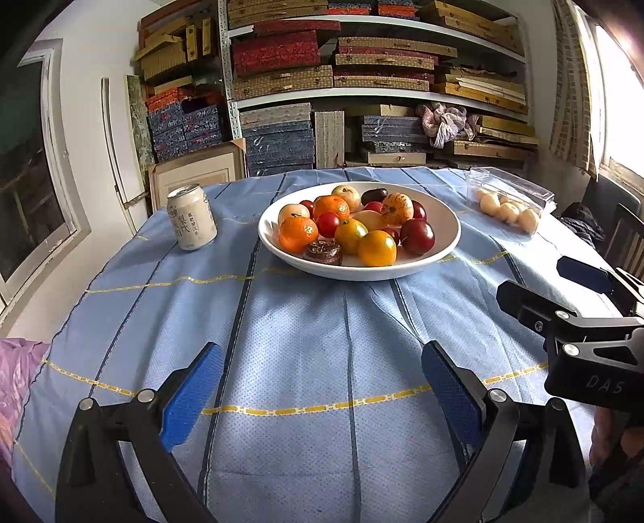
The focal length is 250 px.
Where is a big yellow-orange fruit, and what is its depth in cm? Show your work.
Location: (376, 249)
Edges: (358, 248), (396, 248)
Size in the image = 396 − 358 = 38 px
Physical size ≈ 3.9 cm
Distance = focal length × physical size ÷ size in the image = 250 × 3.9 ÷ 38 = 25.7 cm
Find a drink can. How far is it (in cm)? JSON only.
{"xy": [188, 207], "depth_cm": 30.4}
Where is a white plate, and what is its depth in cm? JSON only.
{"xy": [446, 225], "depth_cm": 29.1}
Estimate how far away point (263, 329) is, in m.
0.211
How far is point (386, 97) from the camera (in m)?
1.156
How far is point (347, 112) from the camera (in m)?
1.244
